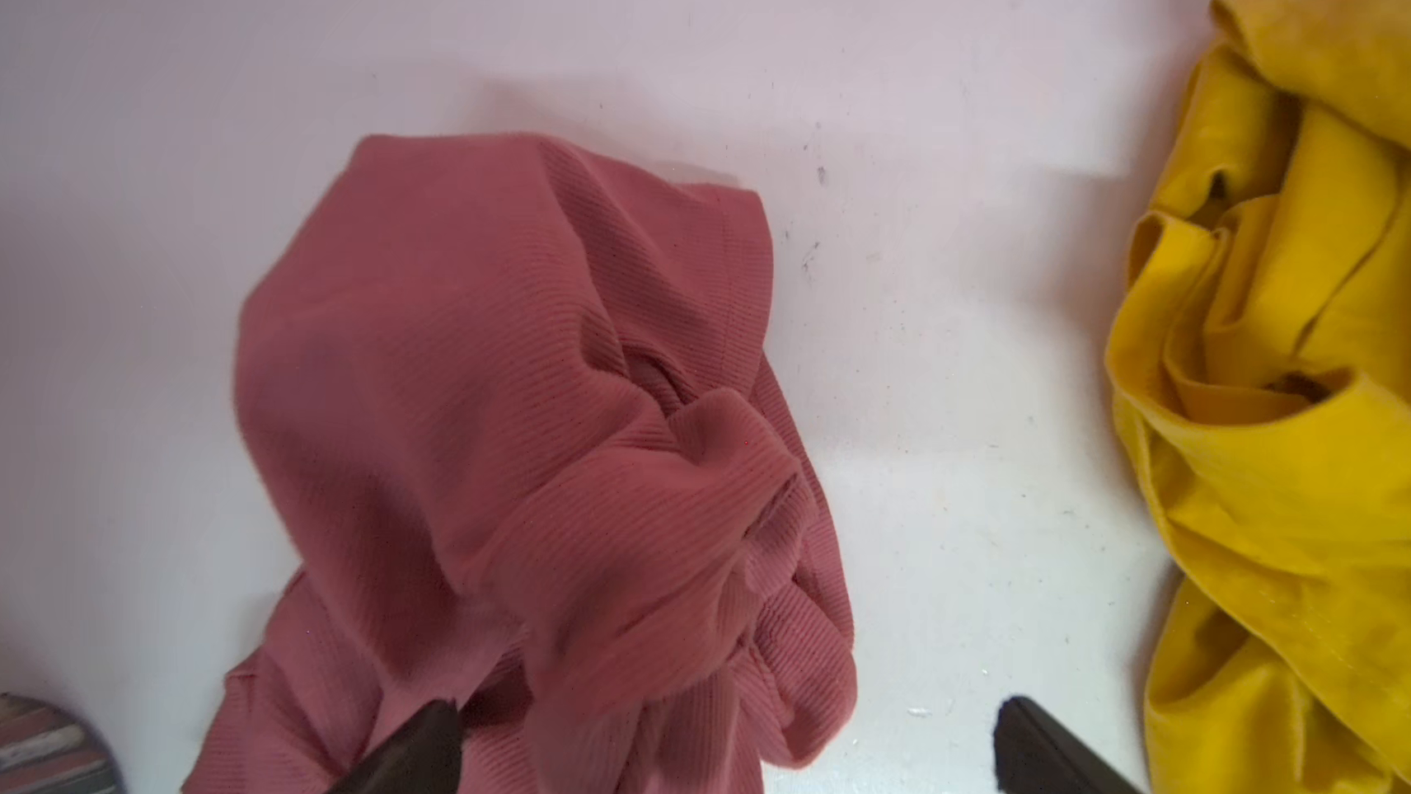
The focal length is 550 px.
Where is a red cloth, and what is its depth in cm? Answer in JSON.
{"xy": [520, 434], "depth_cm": 10.2}
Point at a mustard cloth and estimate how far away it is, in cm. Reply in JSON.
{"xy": [1311, 351], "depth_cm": 16.0}
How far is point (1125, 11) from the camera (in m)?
0.212
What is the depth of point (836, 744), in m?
0.187
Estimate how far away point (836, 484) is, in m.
0.193
